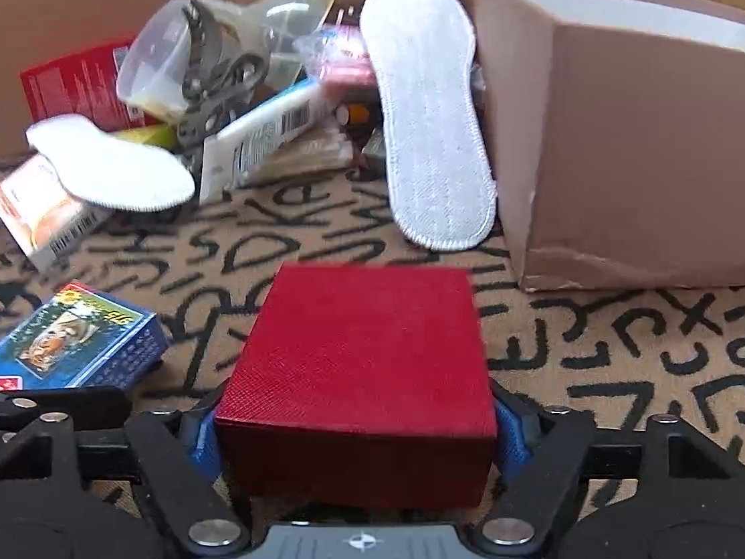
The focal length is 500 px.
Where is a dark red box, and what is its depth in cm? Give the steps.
Pixel: (366, 362)
Opposite edges: (226, 383), (491, 391)
Apparent size = sqrt((491 - 226)^2 + (391 - 383)^2) = 265 px
True size: about 6.2 cm
Depth = focal length * true size / apparent size = 500 * 6.2 / 265 = 11.7 cm
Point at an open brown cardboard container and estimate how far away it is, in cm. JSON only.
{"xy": [677, 134], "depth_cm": 16.1}
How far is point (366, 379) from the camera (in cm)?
11.5
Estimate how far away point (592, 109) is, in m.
0.160
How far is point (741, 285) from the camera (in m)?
0.203
